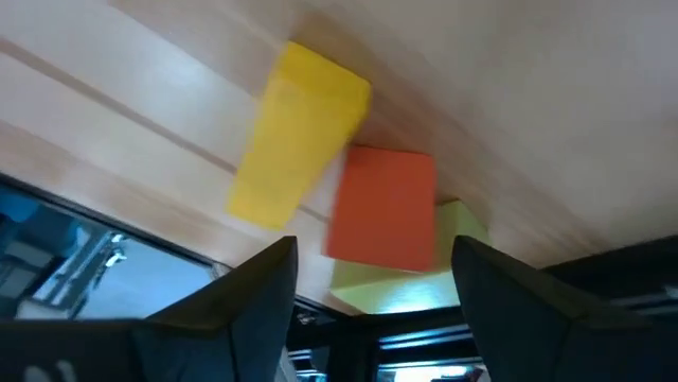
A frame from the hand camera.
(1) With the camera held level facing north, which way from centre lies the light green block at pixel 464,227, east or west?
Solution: East.
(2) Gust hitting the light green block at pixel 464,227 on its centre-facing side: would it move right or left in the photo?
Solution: Right.
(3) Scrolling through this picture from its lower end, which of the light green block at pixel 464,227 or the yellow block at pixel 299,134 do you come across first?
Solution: The light green block.
